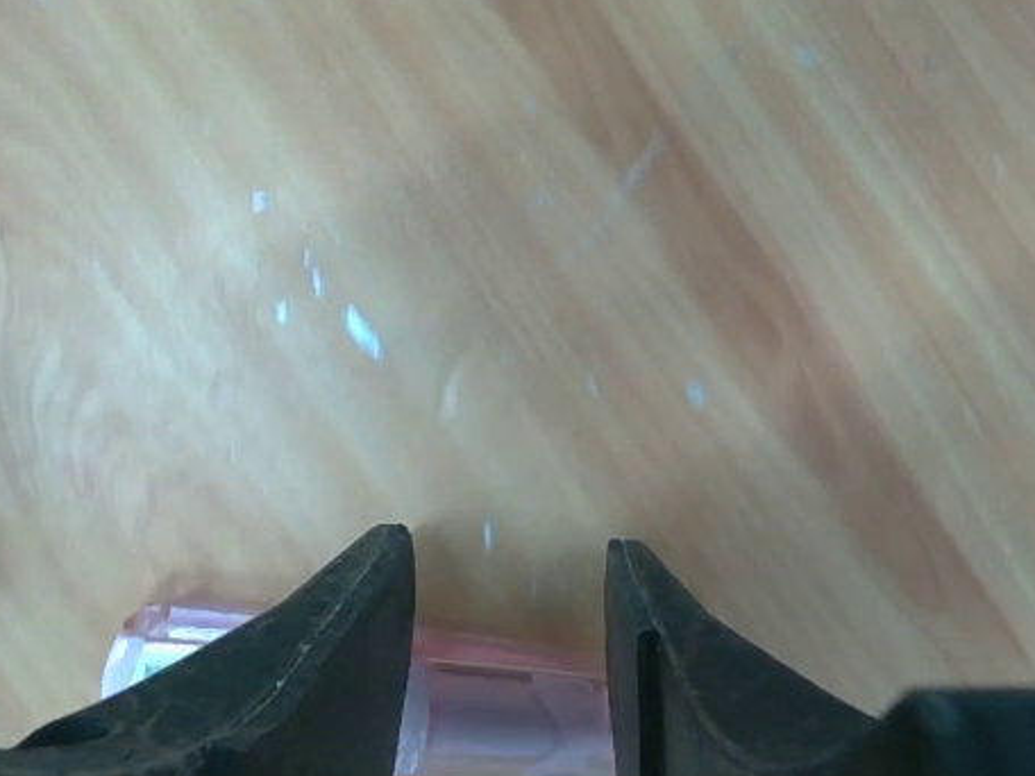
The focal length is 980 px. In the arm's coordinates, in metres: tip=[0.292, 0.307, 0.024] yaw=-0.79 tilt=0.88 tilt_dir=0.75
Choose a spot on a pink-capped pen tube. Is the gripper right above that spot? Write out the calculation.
Pink-capped pen tube: pixel (502, 718)
Where the gripper would land: (505, 546)
Offset right in the picture ≈ -0.001 m
Offset up in the picture ≈ -0.028 m
Picture right, in the arm's axes = (cos(yaw), sin(yaw)) = (cos(-0.79), sin(-0.79)) = (0.704, -0.710)
Picture up, in the arm's axes = (-sin(yaw), cos(yaw)) = (0.710, 0.704)
Move = offset right × picture right + offset up × picture up = -0.001 × (0.704, -0.710) + (-0.028) × (0.710, 0.704) = (-0.021, -0.019) m
New position = tip + move = (0.292, 0.307) + (-0.021, -0.019) = (0.271, 0.288) m
Length of the move = √((-0.021)² + (-0.019)²) = 0.028 m
Lined up (within 0.02 m)? 0.028 ≥ 0.02, so no
